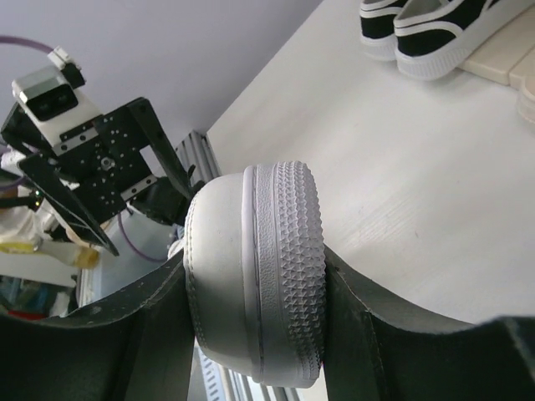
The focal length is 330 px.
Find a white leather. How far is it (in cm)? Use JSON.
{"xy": [255, 263], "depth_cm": 10.4}
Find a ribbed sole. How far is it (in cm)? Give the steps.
Position in the image: (378, 49)
Edge pixels: (378, 40), (379, 60)
Apparent size = sqrt((379 - 378)^2 + (60 - 40)^2) = 20 px
Real size: about 2.9 cm
Depth = focal length * real size / apparent size = 330 * 2.9 / 20 = 47.9 cm
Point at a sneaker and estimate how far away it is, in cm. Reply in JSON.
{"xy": [439, 32], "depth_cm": 37.4}
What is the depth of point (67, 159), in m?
0.33
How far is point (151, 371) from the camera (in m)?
0.07
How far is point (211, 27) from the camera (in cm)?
73.9
